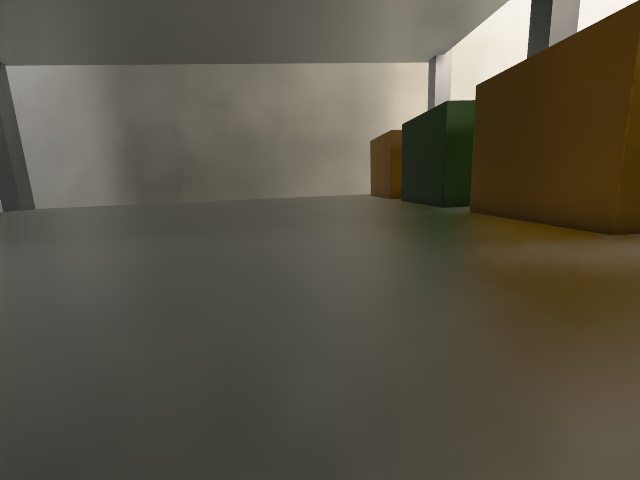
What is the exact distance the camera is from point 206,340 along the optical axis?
13.6cm

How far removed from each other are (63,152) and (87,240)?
194.0cm

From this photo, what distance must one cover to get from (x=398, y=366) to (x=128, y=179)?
7.237 feet

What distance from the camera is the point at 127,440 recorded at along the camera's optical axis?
0.275ft

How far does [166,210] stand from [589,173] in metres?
0.961

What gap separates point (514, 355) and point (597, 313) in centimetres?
6.8

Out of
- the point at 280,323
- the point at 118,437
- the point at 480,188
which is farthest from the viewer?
the point at 480,188

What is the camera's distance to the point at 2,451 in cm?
8.2

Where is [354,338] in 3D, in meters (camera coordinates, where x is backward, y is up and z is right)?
(-0.133, -0.043, 0.015)

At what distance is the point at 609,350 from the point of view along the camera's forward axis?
11.6 cm

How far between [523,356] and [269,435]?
9.5cm

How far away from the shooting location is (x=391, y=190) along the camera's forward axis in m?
1.019

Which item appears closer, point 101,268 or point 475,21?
point 101,268

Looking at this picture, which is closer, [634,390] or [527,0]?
[634,390]

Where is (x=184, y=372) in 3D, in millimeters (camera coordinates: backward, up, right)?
(-113, -49, -50)

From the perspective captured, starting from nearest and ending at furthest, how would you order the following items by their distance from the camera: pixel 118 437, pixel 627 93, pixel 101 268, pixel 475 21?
pixel 118 437
pixel 101 268
pixel 627 93
pixel 475 21

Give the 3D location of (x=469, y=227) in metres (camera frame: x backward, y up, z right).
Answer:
(-0.405, 0.016, 0.197)

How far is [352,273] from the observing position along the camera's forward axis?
0.740 ft

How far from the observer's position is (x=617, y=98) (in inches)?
12.05

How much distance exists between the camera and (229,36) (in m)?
1.060

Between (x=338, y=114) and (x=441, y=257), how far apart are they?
187.6 cm

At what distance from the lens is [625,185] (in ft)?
1.017

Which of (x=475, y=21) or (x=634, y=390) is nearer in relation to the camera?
(x=634, y=390)
